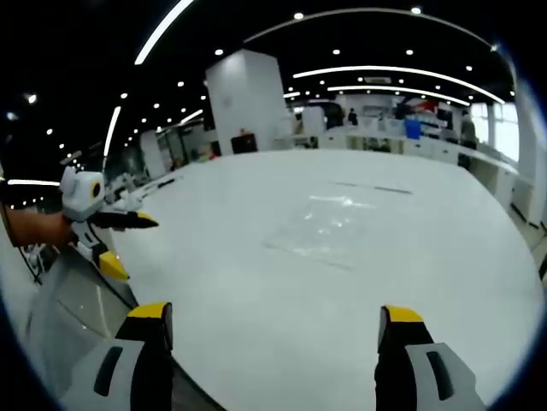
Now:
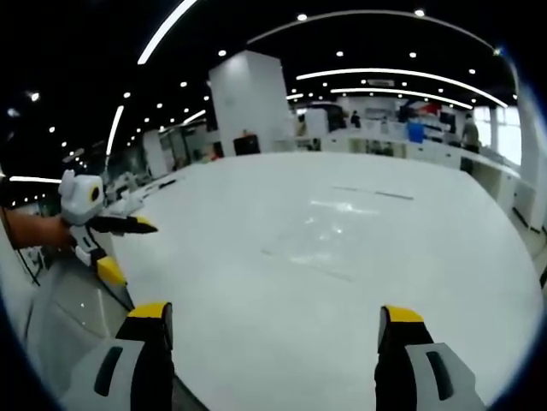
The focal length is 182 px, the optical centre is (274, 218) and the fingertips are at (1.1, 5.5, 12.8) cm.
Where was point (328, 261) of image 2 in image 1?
[328, 254]
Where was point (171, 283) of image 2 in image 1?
[173, 278]
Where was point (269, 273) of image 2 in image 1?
[270, 266]
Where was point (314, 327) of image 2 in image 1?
[316, 320]
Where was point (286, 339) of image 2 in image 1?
[289, 331]
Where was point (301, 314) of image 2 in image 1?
[302, 306]
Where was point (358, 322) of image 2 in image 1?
[358, 315]
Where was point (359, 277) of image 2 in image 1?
[359, 270]
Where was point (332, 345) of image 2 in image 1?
[333, 338]
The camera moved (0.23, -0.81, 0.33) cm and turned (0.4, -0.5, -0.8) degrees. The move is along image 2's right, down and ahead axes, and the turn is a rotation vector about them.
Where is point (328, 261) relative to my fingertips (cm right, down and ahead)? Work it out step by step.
Same point in image 1: (328, 254)
Lens distortion: small
Corrected for the turn = (328, 254) rotated by (-0.4, 0.5, 0.8) degrees = (329, 256)
Parallax in y = 256 - 261 = -5 px, too small to triangulate
Depth by eye ≈ 27.2 cm
Right of the camera ≈ 8.6 cm
Down from the camera ≈ 6.7 cm
From the fingertips = (right, down, depth) - fingertips = (8.6, 6.7, 27.2) - (1.1, 5.5, 12.8) = (7.5, 1.2, 14.4) cm
Between the fingers? no
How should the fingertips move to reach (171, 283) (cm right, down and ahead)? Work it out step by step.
Same point in image 1: (173, 278)
Lens distortion: too large to triangulate
Depth by eye ≈ 27.0 cm
Right of the camera ≈ -18.3 cm
Down from the camera ≈ 11.5 cm
From the fingertips = (right, down, depth) - fingertips = (-18.3, 11.5, 27.0) - (1.1, 5.5, 12.8) = (-19.4, 6.0, 14.2) cm
Between the fingers? no
